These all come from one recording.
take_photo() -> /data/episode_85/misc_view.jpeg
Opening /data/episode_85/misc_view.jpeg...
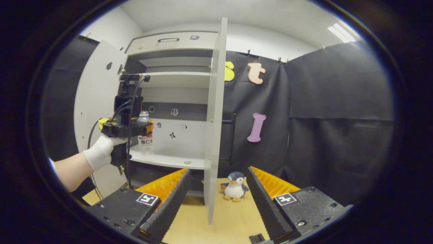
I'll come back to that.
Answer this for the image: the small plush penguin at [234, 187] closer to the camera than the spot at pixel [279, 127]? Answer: yes
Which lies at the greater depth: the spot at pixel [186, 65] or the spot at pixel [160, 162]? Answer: the spot at pixel [186, 65]
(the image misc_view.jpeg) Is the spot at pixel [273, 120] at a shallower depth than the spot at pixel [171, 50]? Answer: no
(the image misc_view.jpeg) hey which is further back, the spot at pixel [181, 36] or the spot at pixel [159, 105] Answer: the spot at pixel [159, 105]
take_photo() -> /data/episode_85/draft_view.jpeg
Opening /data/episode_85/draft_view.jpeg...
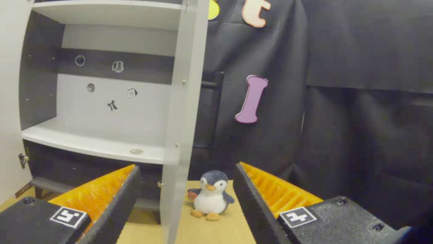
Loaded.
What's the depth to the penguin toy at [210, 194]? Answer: 0.745 m
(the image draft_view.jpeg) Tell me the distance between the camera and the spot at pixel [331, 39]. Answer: 0.913 m
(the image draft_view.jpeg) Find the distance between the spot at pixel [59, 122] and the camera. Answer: 0.588 m
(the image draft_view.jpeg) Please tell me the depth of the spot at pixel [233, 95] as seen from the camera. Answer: 1.095 m
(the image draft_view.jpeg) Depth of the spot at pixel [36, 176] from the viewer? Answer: 0.470 m
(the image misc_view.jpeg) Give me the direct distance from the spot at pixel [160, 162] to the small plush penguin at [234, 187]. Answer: 0.497 m
